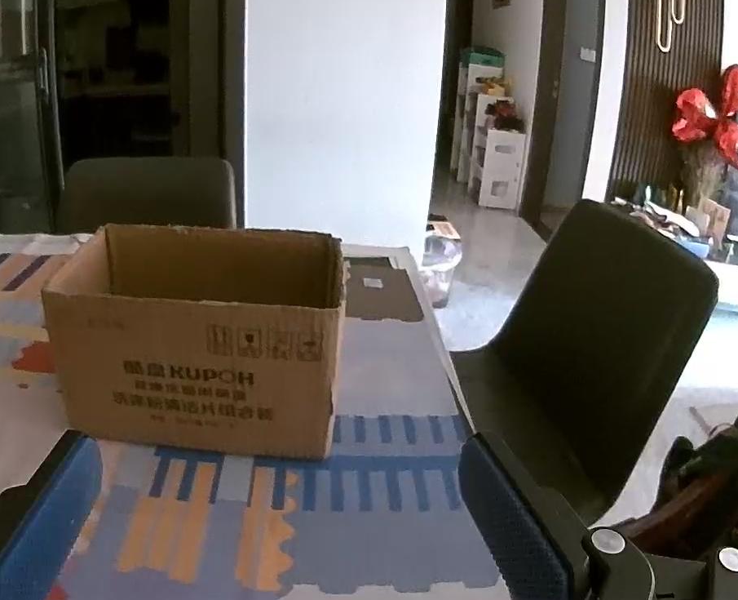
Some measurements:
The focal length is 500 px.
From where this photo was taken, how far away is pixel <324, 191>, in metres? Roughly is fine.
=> 1.6
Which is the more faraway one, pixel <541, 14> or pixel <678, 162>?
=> pixel <541, 14>
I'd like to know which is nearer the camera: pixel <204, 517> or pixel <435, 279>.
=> pixel <204, 517>
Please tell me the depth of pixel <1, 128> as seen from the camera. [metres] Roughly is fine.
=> 1.5
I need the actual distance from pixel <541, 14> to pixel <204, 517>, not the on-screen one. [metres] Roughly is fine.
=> 3.7
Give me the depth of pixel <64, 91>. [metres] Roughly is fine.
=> 1.5
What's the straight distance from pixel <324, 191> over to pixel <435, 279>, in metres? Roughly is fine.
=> 0.8
